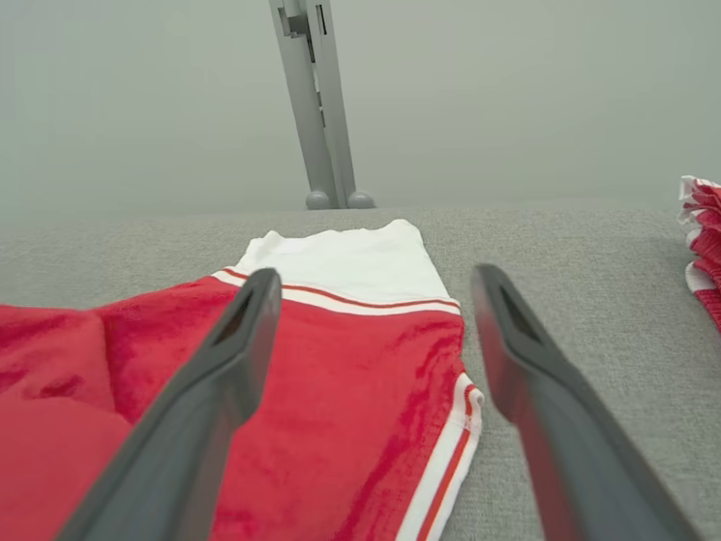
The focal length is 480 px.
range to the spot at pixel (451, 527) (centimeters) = 18.4
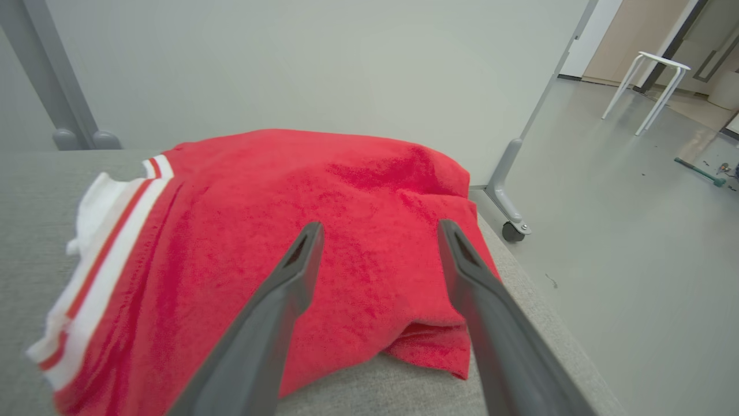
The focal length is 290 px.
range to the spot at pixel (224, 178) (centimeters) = 16.8
